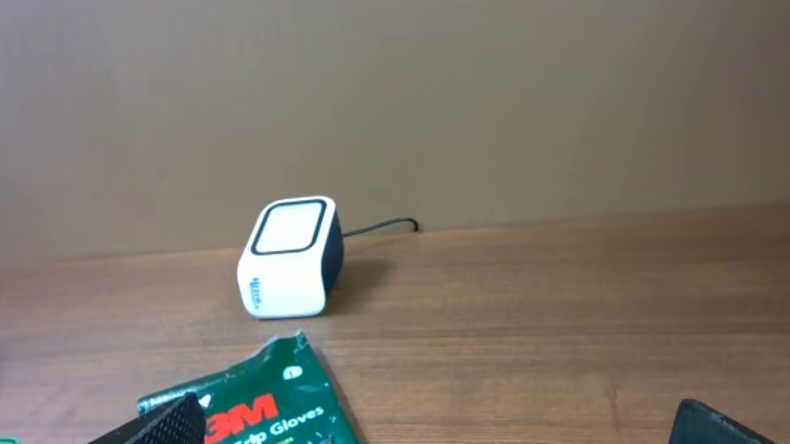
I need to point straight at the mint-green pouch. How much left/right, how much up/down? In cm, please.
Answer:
left 11.2 centimetres and down 18.3 centimetres
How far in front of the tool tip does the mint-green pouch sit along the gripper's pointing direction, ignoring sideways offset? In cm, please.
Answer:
approximately 18.2 centimetres
